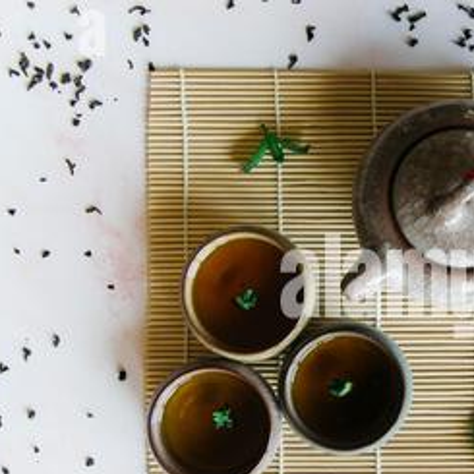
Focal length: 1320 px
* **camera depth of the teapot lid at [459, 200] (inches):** 24
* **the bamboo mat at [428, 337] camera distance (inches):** 28
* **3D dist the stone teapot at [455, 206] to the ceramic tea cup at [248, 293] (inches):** 5
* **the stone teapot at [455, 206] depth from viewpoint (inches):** 24
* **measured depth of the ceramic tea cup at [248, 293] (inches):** 26
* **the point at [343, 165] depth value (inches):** 28
